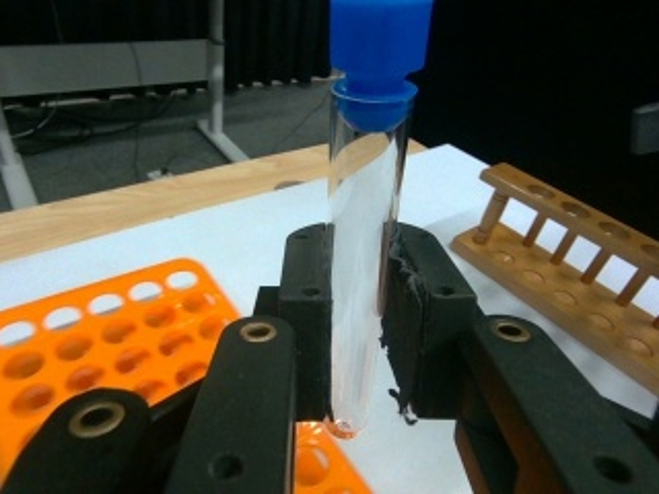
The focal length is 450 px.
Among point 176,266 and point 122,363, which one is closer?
point 122,363

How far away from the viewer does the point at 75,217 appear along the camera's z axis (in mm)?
405

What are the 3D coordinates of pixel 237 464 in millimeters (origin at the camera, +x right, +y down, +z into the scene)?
(-10, 24, 49)

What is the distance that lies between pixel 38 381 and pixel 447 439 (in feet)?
0.736

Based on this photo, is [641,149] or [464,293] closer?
[464,293]

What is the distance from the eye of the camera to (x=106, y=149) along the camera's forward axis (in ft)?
5.488

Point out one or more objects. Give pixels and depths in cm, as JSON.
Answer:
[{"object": "wooden tube rack", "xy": [600, 278], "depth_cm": 41.7}, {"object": "test tube", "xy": [359, 258], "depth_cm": 7.9}]

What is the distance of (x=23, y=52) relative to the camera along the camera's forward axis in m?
1.323

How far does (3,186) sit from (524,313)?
1.614m

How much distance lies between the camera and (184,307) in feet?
0.846

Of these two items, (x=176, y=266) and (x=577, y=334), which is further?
(x=577, y=334)

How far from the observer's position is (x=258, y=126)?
2026mm

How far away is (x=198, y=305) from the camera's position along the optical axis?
265 mm

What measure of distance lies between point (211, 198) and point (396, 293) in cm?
40.6

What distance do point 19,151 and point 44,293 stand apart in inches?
62.88

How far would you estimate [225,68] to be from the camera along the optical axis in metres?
2.182

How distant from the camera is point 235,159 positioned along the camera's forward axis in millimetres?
1706

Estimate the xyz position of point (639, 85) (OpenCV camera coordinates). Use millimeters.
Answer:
(572, -299, 839)
